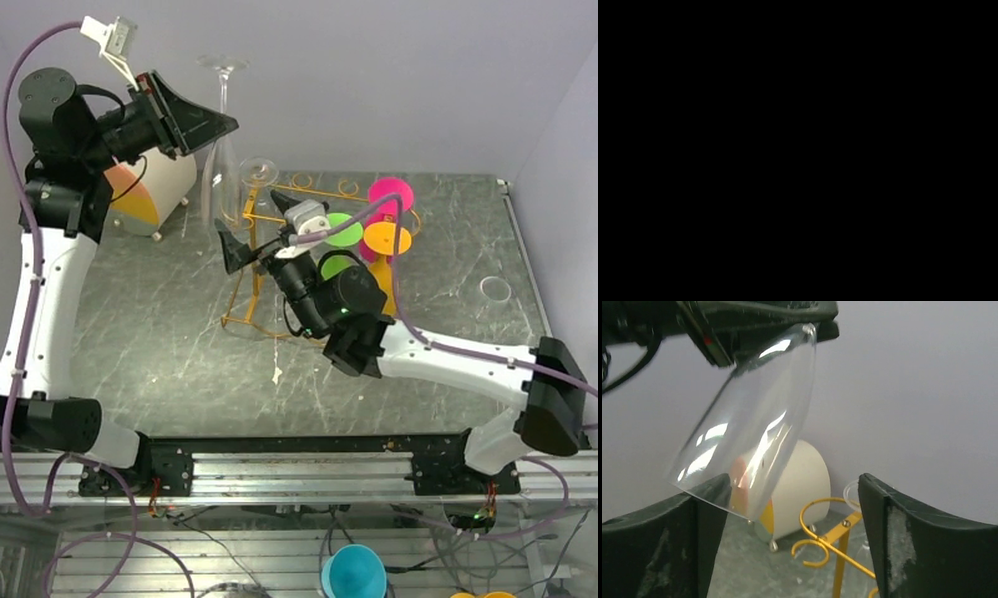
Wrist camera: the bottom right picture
Operator: Please say distance from gripper finger tip until the drum at 800,481. [metres] Digits only.
Robot: 0.430
